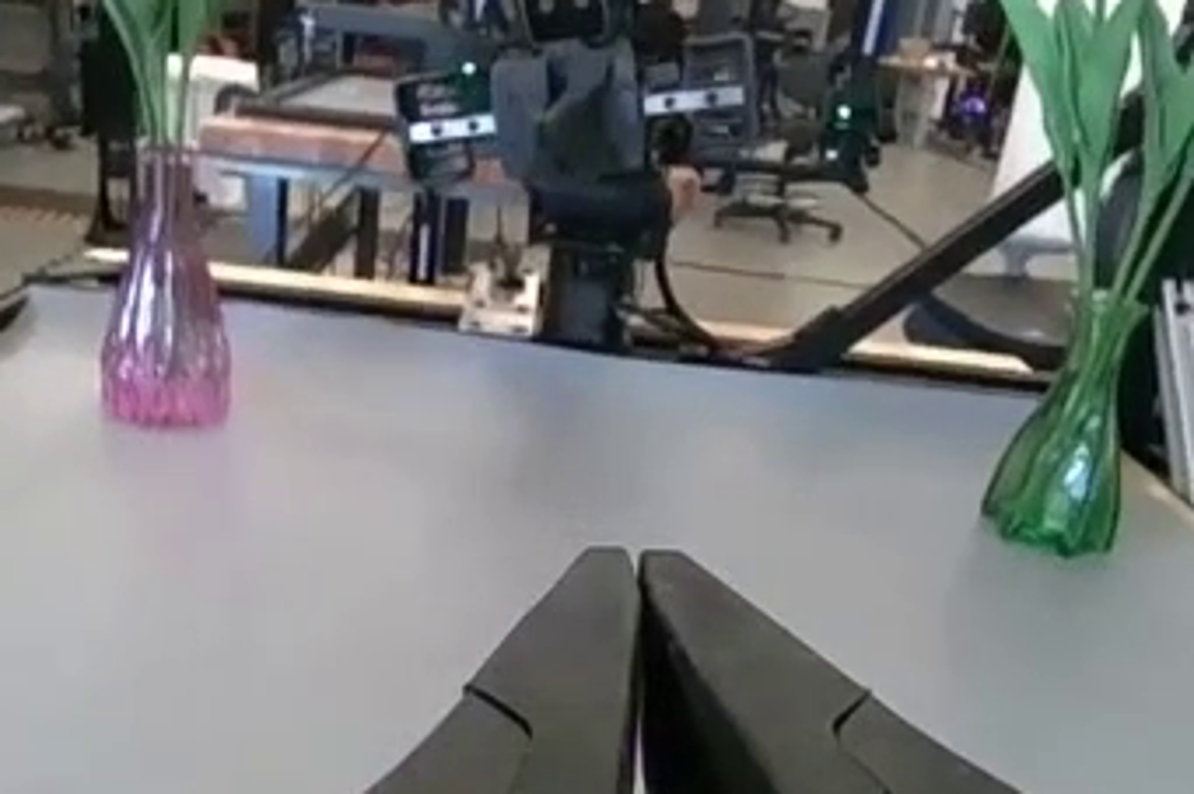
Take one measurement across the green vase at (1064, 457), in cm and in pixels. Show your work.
Actual span ≈ 12.9 cm
Edge pixels: (1042, 547), (1105, 296)
Span in the image = √((1105 - 1042)² + (547 - 296)²) = 259 px
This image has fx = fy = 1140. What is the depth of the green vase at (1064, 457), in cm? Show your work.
Depth = focal length · actual span / span in the image = 1140 · 12.9 / 259 = 56.8 cm
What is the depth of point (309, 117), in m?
1.897
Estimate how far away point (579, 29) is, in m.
0.567
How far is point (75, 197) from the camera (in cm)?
474.3
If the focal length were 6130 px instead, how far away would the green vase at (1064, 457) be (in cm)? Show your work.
Depth = focal length · actual span / span in the image = 6130 · 12.9 / 259 = 305.3 cm
